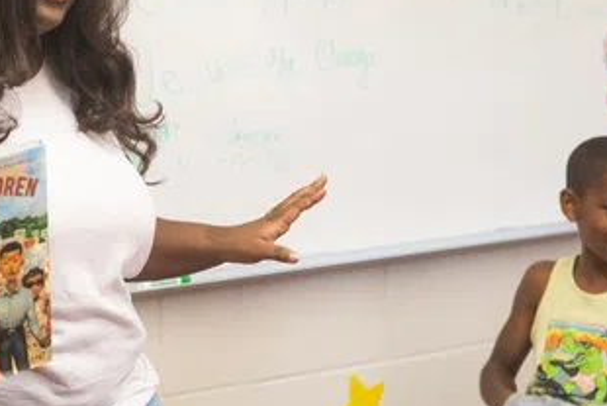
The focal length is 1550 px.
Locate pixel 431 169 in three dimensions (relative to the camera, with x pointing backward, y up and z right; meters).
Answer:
(-2.89, 0.06, 0.23)

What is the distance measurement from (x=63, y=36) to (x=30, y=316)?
38 cm

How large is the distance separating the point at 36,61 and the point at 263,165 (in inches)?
39.0

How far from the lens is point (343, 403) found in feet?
9.44

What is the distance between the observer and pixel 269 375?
2758 millimetres

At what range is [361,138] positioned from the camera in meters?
2.78

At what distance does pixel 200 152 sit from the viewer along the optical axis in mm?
2583

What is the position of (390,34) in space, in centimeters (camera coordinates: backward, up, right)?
(-280, 30, 16)

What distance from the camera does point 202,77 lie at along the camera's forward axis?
2.58 meters

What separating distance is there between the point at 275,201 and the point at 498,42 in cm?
57

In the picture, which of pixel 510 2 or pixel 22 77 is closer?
pixel 22 77

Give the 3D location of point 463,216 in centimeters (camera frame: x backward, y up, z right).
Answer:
(-295, -2, 30)

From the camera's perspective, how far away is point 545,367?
8.61 ft

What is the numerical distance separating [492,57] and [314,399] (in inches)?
28.1

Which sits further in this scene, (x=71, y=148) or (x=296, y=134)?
(x=296, y=134)

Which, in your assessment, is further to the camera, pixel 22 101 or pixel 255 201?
pixel 255 201

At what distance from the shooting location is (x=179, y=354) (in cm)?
264

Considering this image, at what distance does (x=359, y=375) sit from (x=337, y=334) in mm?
101

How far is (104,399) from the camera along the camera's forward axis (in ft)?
5.48

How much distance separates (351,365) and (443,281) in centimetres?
25

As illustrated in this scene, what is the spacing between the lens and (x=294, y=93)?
8.81 feet
